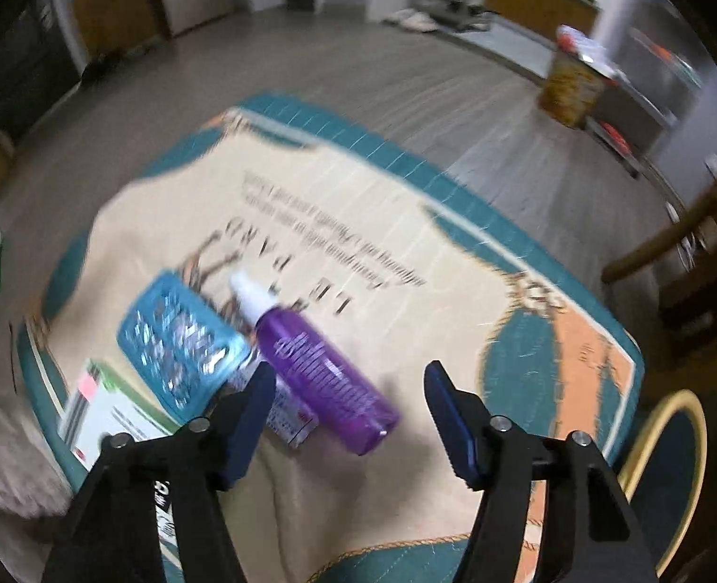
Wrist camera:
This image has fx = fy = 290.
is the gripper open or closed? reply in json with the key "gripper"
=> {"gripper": "open"}
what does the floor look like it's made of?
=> it looks like greyish wood or wood-look planks.
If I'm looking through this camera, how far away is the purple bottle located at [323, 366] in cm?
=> 13.7 cm
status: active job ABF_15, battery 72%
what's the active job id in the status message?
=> the active job id is ABF_15.
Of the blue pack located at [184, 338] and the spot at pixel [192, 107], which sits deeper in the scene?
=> the spot at pixel [192, 107]
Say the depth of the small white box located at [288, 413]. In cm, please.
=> 14.3 cm
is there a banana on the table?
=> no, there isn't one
